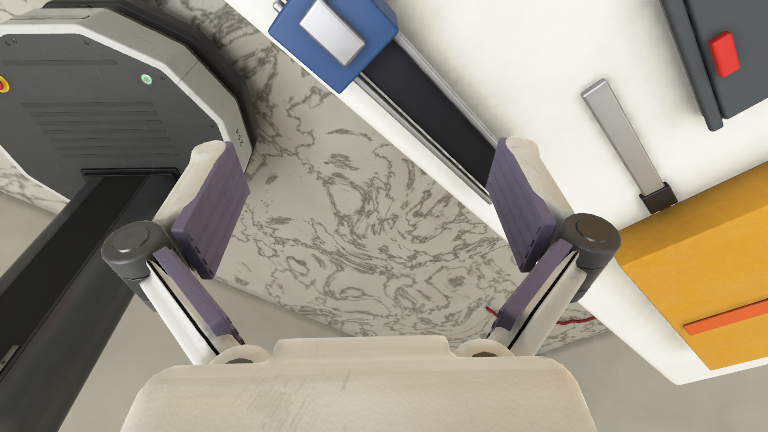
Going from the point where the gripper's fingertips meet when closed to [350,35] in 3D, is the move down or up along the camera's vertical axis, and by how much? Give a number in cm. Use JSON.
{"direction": "up", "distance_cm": 7.3}

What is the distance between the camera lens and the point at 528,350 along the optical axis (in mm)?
78

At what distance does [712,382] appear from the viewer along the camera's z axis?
5.541 feet

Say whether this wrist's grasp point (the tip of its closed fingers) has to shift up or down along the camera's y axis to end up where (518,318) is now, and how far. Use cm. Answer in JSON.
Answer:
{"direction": "down", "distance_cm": 4.3}

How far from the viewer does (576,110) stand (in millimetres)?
264

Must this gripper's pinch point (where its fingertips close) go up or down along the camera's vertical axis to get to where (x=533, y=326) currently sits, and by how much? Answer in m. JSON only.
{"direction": "down", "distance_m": 0.046}

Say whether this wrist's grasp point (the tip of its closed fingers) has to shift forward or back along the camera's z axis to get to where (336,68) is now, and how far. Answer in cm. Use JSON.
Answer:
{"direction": "forward", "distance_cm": 6.0}

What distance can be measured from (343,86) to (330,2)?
0.043m

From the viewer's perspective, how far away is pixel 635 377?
191.0 cm

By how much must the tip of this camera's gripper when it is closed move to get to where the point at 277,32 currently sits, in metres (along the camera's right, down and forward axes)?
(-0.049, -0.076, 0.046)

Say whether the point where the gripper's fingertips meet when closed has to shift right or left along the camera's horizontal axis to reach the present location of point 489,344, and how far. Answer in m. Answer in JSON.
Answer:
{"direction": "right", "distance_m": 0.028}

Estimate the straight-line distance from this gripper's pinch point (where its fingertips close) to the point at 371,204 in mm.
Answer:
1185

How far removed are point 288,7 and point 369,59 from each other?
4.7cm

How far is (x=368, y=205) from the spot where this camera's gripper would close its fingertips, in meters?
1.189

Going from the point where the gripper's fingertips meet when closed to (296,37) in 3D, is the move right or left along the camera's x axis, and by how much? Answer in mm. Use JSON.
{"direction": "left", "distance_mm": 40}

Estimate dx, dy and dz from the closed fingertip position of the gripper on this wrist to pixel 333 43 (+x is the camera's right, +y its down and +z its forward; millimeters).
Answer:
(-20, -71, 47)

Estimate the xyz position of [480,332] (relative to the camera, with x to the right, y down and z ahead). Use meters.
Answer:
(0.585, 0.707, 2.096)

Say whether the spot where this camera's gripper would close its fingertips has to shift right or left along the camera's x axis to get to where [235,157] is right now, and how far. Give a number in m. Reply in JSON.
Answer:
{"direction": "left", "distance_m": 0.048}

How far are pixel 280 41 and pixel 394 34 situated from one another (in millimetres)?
61

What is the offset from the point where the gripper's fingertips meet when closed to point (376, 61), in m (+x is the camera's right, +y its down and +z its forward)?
(0.001, -0.079, 0.086)
